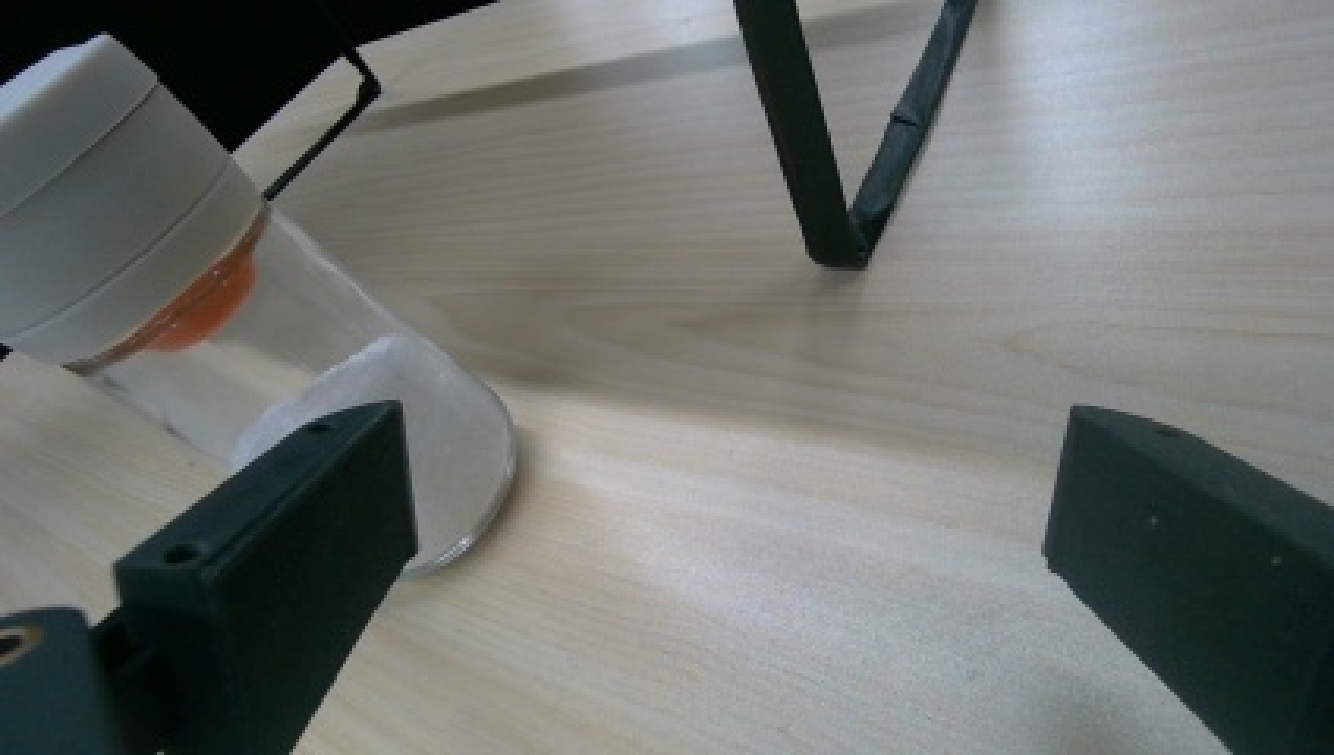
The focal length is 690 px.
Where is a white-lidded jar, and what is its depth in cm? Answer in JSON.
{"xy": [174, 294], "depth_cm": 13.0}
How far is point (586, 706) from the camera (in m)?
0.156
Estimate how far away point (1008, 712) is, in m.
0.124
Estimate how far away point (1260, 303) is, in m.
0.152
